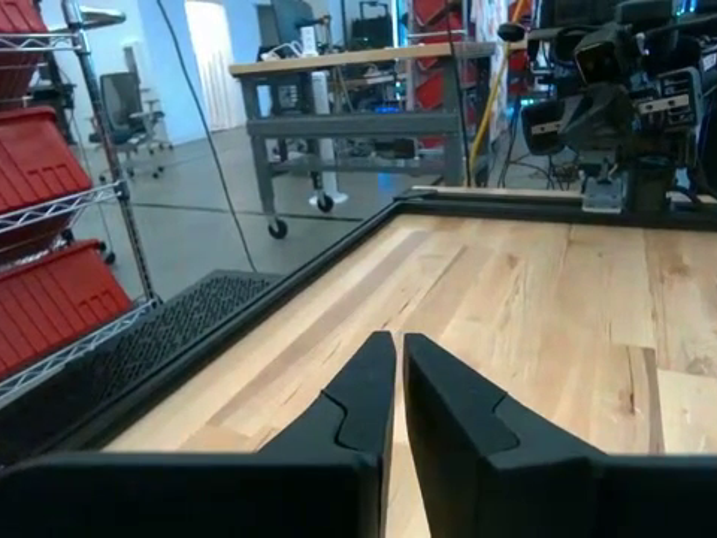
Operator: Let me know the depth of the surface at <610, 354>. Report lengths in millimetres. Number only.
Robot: 409
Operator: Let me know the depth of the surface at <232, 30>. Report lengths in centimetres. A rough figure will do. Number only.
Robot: 443
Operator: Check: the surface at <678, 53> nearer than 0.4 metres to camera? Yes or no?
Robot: no
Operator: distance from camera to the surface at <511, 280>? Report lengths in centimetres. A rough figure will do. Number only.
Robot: 56
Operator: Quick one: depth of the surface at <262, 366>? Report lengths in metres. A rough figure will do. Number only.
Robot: 0.44
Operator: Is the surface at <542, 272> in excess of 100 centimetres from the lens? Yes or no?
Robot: no
